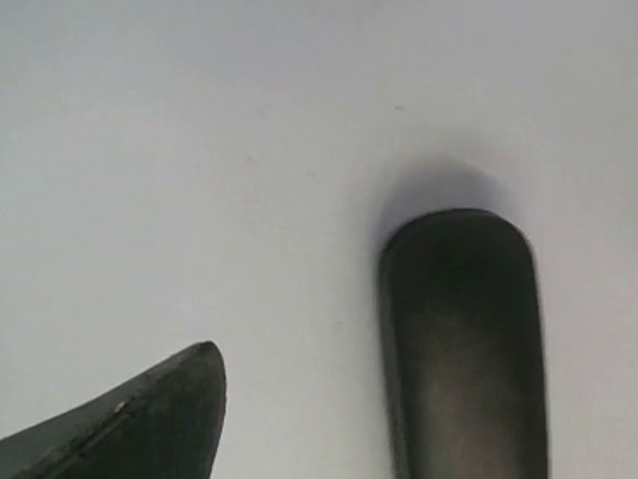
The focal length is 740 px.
<question>Work out how far pixel (110,305) is from the camera's viewpoint.</question>
<answer>Estimated at 0.27 metres.</answer>
<question>Work out how far pixel (24,156) is from the camera's viewpoint.</question>
<answer>Estimated at 0.25 metres.</answer>
<question>Work out how far pixel (221,88) is from the camera's viewpoint.</question>
<answer>Estimated at 0.27 metres.</answer>
